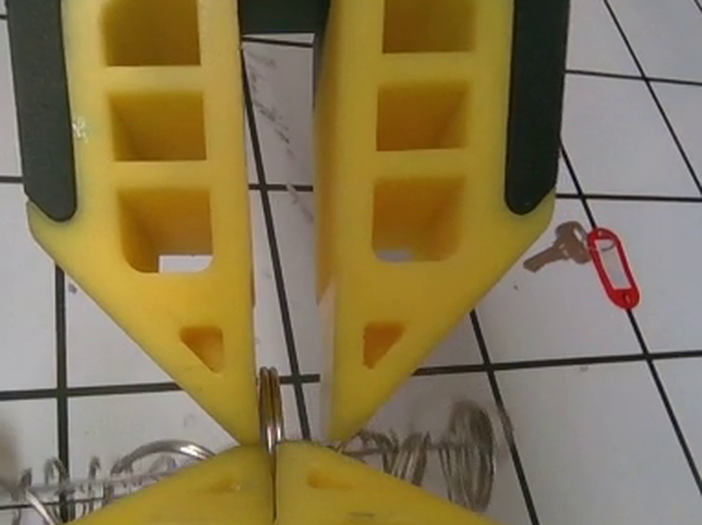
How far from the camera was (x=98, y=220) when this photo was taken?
0.08 m

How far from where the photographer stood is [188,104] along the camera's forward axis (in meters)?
0.08

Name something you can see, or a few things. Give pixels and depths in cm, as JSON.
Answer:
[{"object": "red tag", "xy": [614, 268], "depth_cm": 43.1}]

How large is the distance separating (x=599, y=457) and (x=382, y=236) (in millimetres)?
309

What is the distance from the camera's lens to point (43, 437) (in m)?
0.27

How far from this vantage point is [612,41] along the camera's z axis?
54.1 cm

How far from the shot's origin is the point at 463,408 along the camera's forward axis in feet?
1.15

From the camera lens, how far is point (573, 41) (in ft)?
1.72

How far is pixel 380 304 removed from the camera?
0.09 meters

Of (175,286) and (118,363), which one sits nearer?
(175,286)

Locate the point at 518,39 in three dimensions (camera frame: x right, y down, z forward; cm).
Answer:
(1.9, -2.5, 8.4)

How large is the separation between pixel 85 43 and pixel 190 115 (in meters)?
0.01

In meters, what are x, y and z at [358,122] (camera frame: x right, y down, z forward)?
(0.001, -0.016, 0.083)

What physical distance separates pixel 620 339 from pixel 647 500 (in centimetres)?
8.2

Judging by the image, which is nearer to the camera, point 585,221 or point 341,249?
point 341,249

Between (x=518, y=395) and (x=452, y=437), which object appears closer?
(x=452, y=437)

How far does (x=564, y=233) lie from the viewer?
429 millimetres
